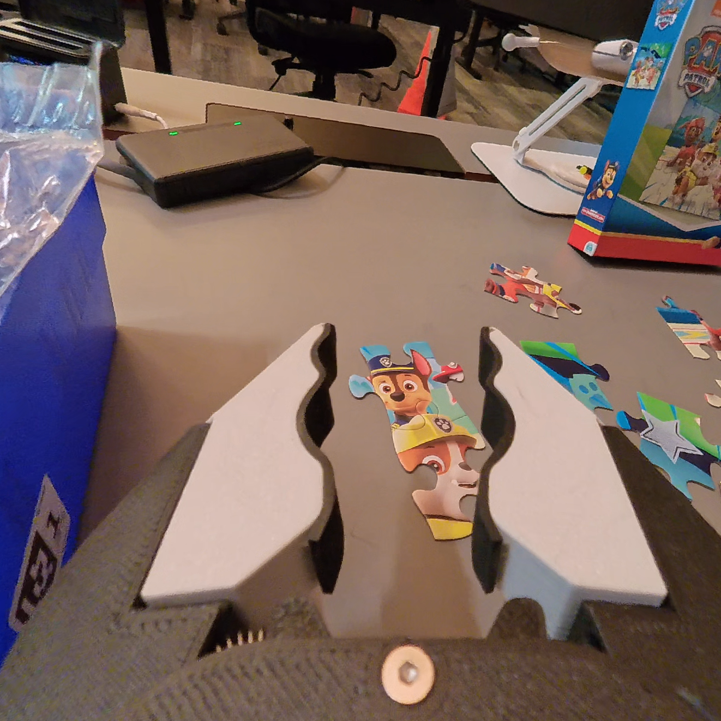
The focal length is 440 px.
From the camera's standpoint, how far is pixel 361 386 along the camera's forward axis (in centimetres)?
23.5

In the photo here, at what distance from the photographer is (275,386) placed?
10.8 cm

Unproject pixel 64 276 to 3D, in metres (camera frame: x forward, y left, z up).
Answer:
(0.152, 0.090, 0.025)

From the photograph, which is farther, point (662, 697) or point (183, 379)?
point (183, 379)

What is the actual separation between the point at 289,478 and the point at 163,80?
1.782 ft

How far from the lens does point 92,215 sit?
0.618ft

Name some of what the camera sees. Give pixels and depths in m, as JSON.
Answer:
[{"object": "grey bench", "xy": [288, 260], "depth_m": 0.306}]

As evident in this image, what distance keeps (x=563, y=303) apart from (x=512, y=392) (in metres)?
0.258

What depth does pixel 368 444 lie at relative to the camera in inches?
8.29

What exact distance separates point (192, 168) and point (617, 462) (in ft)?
1.079

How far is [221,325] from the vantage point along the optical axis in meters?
0.254

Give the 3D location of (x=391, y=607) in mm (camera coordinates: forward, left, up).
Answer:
(161, -13, -93)

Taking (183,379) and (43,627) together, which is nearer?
(43,627)

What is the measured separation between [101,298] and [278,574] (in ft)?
0.588

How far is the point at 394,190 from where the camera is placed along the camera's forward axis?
41.0cm

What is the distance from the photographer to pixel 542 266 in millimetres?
357

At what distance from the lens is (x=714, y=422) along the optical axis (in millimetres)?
252
